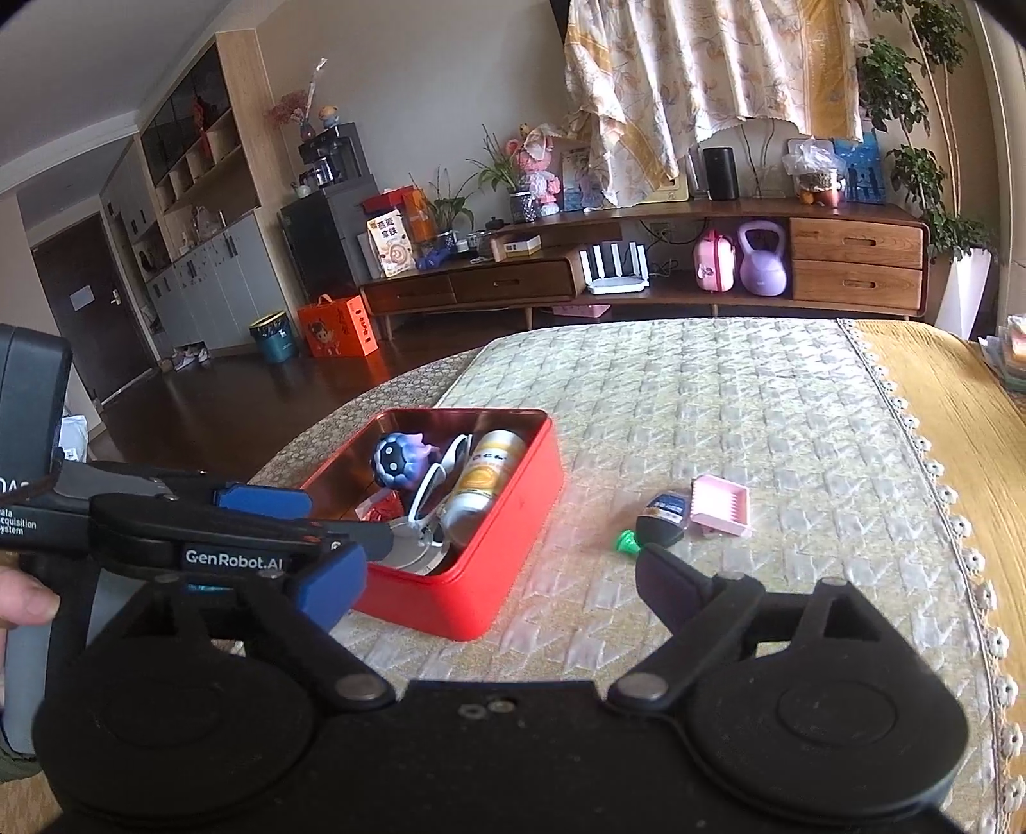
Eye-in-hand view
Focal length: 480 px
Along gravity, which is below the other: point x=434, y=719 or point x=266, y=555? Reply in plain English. It's point x=266, y=555.
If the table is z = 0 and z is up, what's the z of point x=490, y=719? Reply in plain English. It's 19.4 cm up.
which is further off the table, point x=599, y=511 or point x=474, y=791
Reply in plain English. Point x=474, y=791 is higher.
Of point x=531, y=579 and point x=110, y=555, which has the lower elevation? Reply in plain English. Point x=531, y=579 is lower.
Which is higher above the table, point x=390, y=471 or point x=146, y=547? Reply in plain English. It's point x=146, y=547.
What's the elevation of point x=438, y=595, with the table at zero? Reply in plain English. Its height is 5.0 cm.
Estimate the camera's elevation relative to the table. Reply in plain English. The camera is at 24.9 cm.
